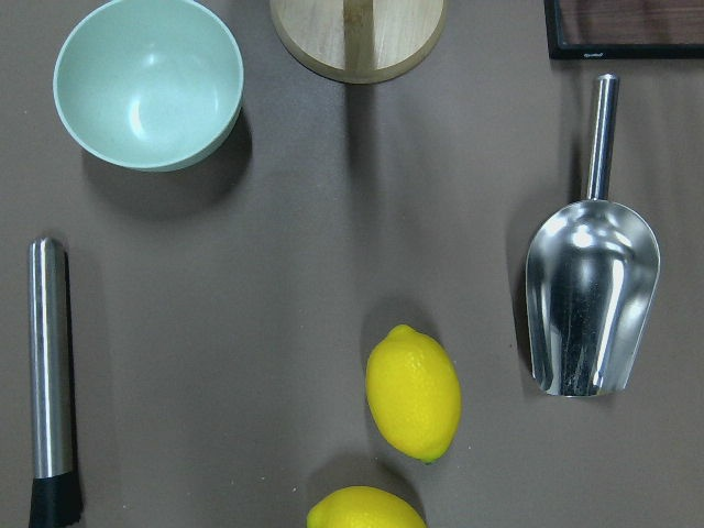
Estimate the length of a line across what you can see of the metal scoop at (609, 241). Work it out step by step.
Real size: about 8.6 cm
Endpoints: (545, 224), (659, 255)
Size in the image = sqrt((659 - 545)^2 + (255 - 224)^2) = 118 px
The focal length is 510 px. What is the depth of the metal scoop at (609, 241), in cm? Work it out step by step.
Distance from the camera = focal length * real size / size in the image = 510 * 8.6 / 118 = 37.2 cm
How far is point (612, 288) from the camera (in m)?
0.373
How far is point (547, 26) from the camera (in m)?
0.437
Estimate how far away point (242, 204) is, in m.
0.407
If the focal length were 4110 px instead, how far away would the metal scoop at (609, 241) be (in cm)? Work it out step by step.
Distance from the camera = focal length * real size / size in the image = 4110 * 8.6 / 118 = 299.5 cm
